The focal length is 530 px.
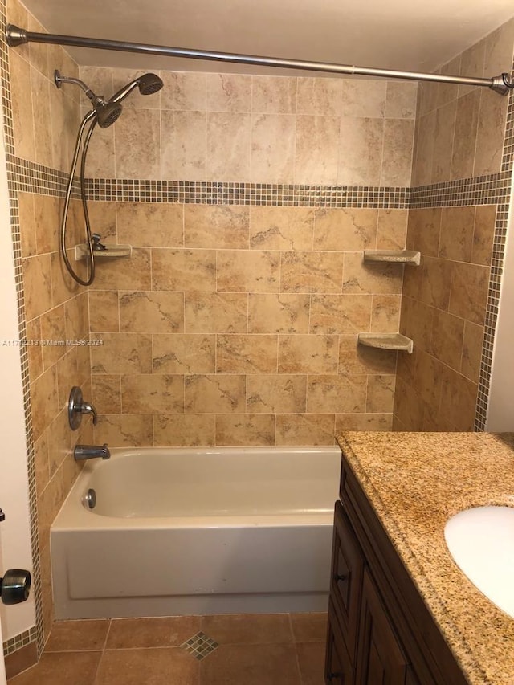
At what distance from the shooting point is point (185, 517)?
219 cm

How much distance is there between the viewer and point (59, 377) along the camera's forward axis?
2.18 m

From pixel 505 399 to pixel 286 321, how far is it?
1210 millimetres

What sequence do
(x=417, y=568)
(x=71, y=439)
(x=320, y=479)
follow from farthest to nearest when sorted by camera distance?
(x=320, y=479) > (x=71, y=439) > (x=417, y=568)

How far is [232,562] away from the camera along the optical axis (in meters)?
2.15

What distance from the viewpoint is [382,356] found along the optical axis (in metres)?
2.88

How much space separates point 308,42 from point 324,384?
5.29 ft

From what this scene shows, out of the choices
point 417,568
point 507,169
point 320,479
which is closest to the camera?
point 417,568

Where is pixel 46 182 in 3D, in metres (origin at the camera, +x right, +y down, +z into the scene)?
(-0.80, -0.61, 2.02)

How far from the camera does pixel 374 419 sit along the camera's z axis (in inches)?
116

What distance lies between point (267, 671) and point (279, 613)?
29 cm

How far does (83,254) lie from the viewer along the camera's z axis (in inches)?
101

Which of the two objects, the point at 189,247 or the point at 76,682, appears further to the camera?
the point at 189,247

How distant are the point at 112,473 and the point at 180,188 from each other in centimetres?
147

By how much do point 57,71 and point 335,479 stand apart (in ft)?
7.60

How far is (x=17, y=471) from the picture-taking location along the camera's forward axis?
1.76 m

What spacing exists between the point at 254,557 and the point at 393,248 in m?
1.64

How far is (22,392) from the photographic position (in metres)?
1.75

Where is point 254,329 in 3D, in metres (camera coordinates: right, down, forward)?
(-0.01, -0.07, 2.78)

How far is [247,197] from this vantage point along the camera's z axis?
2639 millimetres

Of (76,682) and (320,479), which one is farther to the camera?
(320,479)

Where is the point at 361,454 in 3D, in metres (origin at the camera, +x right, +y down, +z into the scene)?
(0.28, 0.30, 1.41)

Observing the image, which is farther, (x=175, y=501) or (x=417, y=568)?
(x=175, y=501)
